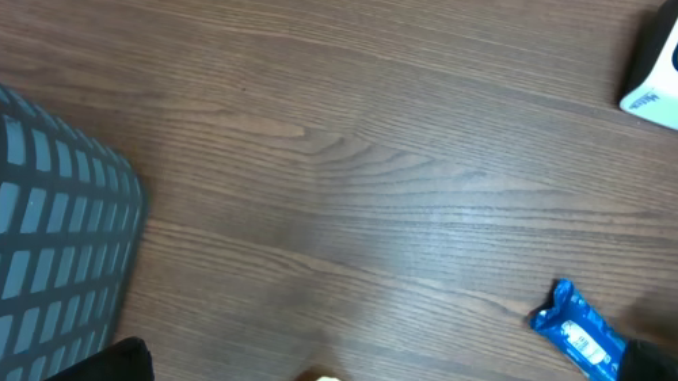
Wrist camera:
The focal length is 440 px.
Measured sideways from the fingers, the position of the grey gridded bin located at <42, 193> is 18.6cm left.
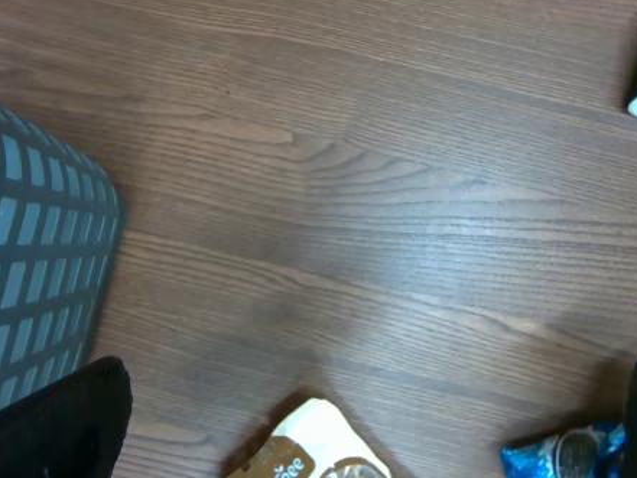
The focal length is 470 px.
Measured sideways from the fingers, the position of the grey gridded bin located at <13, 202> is 18.3cm left.
